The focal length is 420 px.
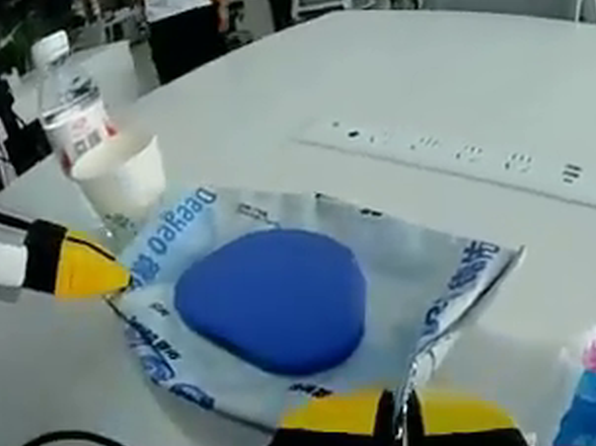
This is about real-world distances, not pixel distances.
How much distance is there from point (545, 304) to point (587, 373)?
0.089 metres

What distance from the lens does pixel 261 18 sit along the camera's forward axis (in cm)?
388.7

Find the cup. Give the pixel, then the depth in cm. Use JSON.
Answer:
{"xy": [125, 178], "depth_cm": 26.4}

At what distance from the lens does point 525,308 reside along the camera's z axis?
19.4 centimetres

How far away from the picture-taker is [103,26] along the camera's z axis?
8.753 ft

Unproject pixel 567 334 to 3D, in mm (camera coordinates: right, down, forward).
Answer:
(132, 59, 174)

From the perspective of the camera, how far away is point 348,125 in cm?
41.5

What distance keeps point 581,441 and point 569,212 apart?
179mm

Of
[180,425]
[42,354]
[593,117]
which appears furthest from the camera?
[593,117]

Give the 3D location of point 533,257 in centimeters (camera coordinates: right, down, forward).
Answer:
(13.8, 2.2, 22.0)

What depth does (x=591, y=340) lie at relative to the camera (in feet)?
0.544

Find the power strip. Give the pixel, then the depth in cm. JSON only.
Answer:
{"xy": [464, 156], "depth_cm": 32.1}

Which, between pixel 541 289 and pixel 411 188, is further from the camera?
pixel 411 188

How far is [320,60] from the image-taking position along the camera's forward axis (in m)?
0.634

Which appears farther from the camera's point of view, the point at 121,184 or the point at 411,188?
the point at 411,188

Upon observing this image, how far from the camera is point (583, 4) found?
673mm

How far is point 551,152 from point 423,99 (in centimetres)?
16.9

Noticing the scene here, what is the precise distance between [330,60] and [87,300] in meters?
0.503

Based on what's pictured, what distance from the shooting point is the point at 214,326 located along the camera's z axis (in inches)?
7.97
